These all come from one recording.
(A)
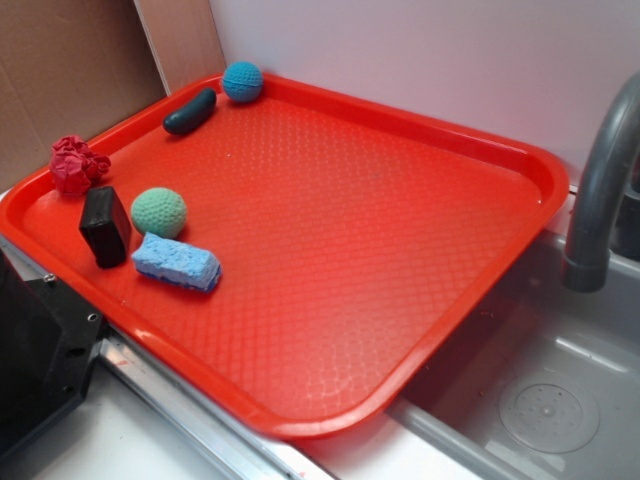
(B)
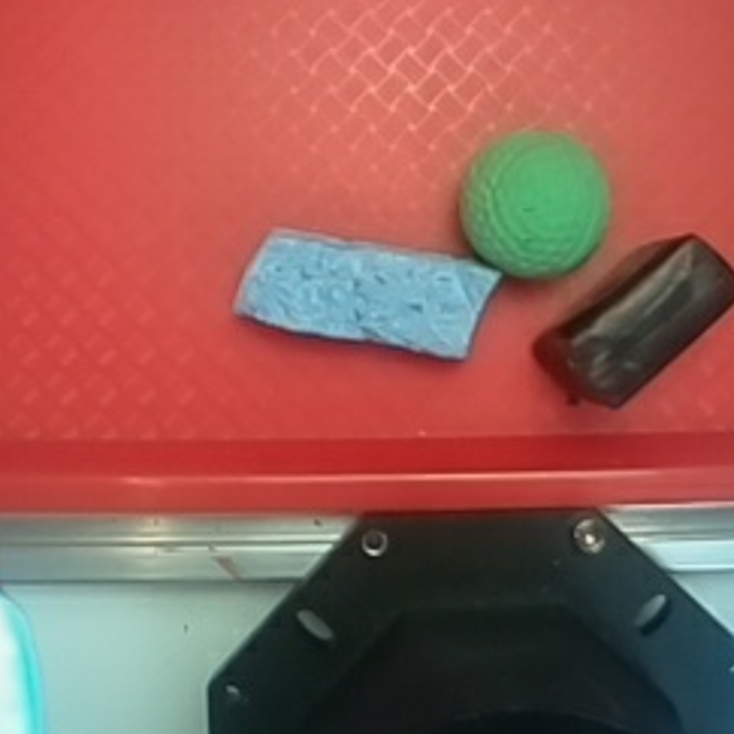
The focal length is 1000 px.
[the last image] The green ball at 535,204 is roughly 4 cm across.
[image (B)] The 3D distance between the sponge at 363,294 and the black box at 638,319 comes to 7 cm.
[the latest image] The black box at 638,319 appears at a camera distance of 25 cm.
